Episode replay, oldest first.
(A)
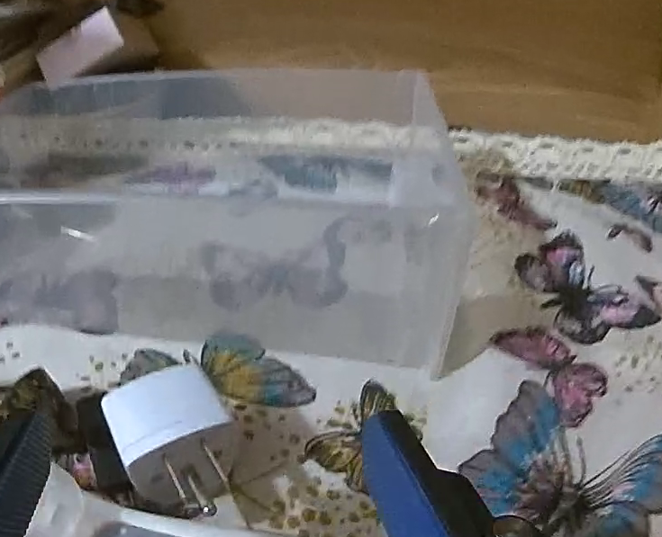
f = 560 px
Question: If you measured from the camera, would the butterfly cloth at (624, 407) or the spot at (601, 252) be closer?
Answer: The butterfly cloth at (624, 407).

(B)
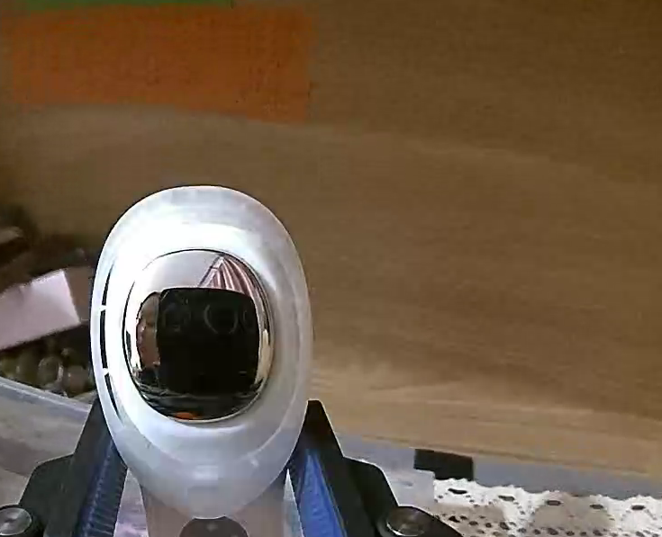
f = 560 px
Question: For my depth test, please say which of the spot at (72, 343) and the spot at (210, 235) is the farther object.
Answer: The spot at (72, 343).

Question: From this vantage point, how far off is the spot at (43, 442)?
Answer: 292 mm.

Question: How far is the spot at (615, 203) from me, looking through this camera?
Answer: 305 mm.

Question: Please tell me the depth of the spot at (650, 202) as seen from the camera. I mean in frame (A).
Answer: 334 mm.

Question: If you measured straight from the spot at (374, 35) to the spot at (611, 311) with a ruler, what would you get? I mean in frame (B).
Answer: 224 mm.

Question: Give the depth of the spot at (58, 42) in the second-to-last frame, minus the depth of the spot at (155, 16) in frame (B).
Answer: 61 mm.

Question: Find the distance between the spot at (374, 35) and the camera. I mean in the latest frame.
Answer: 286 mm.

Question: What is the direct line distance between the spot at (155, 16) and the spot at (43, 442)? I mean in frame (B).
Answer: 267 mm.

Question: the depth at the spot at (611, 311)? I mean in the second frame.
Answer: 332 mm.

